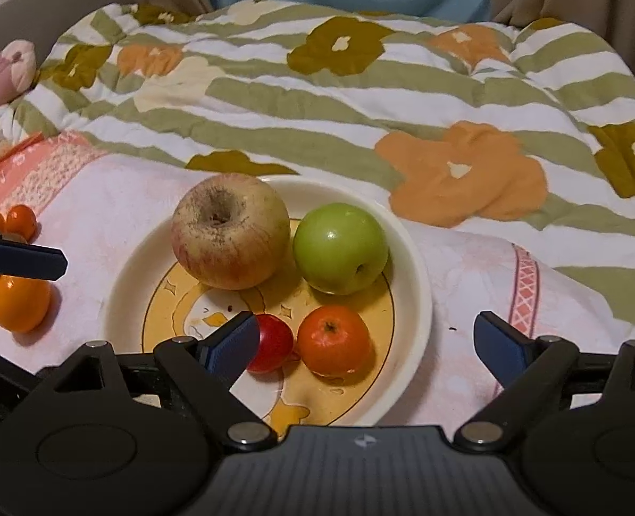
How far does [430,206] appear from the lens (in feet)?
1.774

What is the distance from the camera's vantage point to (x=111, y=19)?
1.095 m

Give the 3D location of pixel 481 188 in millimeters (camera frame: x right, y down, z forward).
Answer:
(236, -99, 537)

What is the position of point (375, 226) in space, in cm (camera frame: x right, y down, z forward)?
(3.2, -1.7, 22.0)

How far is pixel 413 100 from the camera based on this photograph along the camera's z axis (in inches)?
26.43

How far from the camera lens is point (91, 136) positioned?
0.841 m

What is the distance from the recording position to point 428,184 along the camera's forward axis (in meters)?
0.562

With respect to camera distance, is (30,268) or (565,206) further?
(565,206)

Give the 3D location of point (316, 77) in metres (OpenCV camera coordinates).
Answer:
(-0.009, -0.384, 0.789)

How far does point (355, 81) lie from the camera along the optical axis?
2.421ft

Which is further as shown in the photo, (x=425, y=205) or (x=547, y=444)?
(x=425, y=205)

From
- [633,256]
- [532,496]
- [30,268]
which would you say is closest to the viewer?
[532,496]

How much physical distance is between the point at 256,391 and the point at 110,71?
1.113m

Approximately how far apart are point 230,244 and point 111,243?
164 mm

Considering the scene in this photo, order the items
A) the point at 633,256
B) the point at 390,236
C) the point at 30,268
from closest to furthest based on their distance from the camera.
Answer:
the point at 30,268
the point at 390,236
the point at 633,256

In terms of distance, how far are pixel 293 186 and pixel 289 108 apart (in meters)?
0.517

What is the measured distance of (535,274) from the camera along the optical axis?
23.9cm

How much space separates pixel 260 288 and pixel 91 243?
0.586 feet

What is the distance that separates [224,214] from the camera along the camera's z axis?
222 millimetres

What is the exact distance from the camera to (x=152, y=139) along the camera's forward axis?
0.778 metres

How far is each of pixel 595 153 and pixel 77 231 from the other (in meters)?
0.760

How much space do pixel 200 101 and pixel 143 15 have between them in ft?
2.636

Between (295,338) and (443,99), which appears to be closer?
(295,338)
